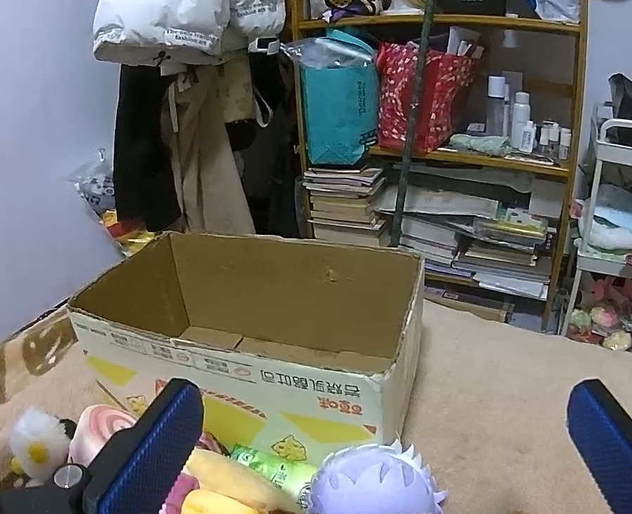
### Answer this for the image: the surface at (277, 296) closer to the camera than the surface at (626, 249)?
yes

### Given the surface at (395, 435) and the surface at (297, 206), return the one farther from the camera.
the surface at (297, 206)

### Give me the depth of the surface at (578, 96).
71.8 cm

### What distance separates the surface at (443, 134) from the camera?
95.0 cm

### quick q: the surface at (265, 376) under 9.8 cm from the cam?
no

